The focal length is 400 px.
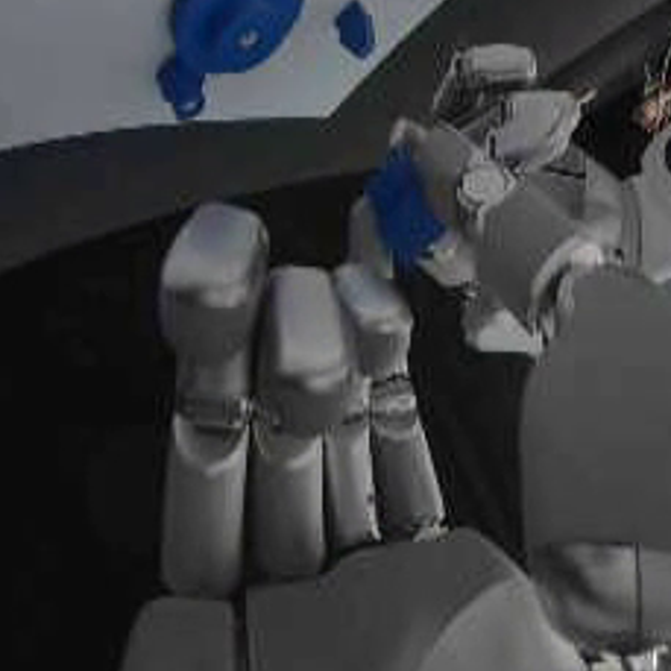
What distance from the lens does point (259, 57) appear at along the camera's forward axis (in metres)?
0.171

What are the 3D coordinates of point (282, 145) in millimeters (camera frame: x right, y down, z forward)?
(-53, -137, 351)

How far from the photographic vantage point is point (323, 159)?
0.448 meters

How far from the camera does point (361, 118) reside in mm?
389

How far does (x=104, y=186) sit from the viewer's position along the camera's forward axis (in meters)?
0.246

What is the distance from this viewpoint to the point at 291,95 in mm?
265

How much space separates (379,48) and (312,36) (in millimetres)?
70

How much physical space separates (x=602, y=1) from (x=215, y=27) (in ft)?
1.474

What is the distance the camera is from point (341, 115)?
356mm

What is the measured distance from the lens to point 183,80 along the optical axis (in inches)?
6.75

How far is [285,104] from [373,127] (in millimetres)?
185

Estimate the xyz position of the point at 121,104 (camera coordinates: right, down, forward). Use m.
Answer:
(-0.113, -0.089, 0.179)

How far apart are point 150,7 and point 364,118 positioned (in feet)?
0.937

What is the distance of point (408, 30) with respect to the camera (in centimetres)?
25.1

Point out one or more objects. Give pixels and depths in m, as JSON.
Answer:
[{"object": "blue gear", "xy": [235, 10], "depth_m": 0.144}]
